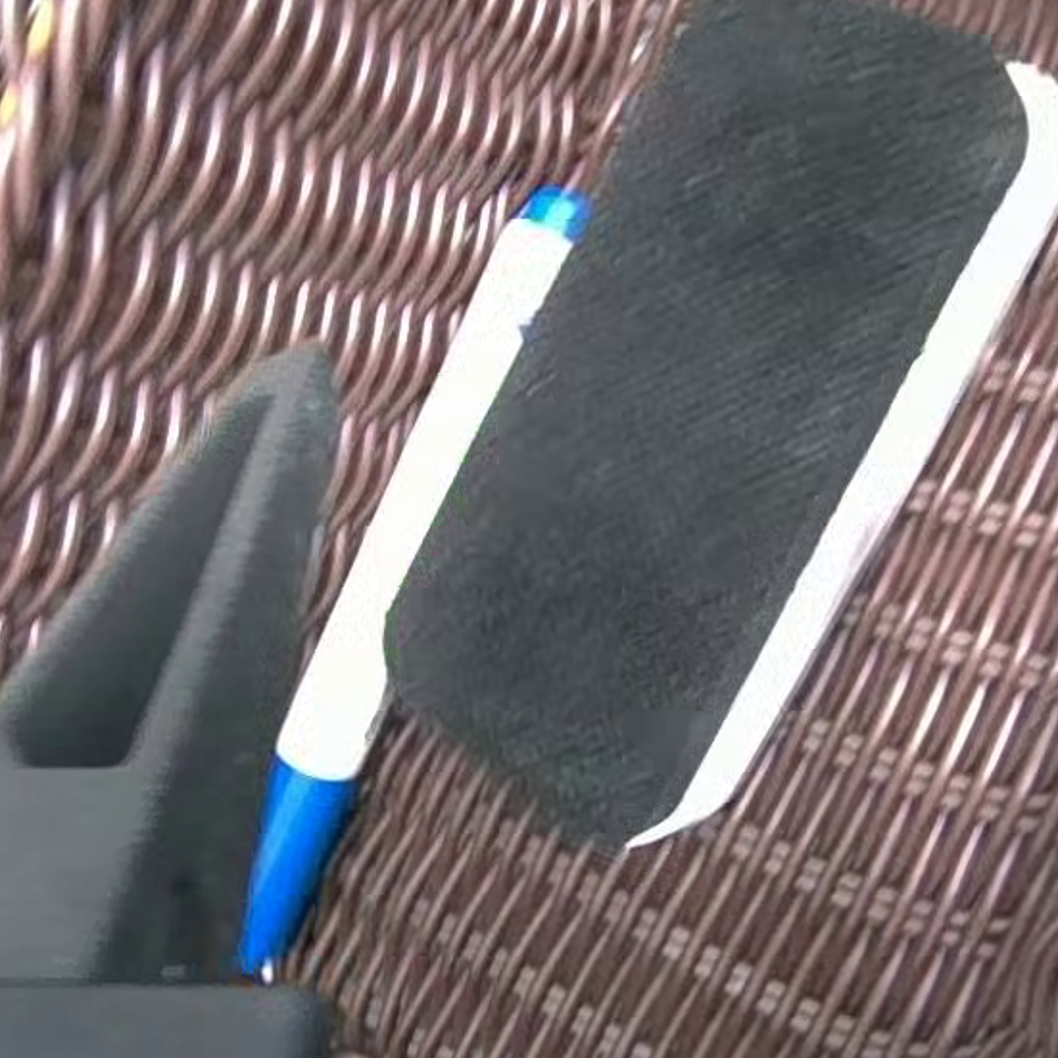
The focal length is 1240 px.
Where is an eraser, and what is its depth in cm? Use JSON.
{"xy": [721, 398], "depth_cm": 17.5}
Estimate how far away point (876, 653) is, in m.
0.199
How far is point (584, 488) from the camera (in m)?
0.182
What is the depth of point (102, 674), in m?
0.086
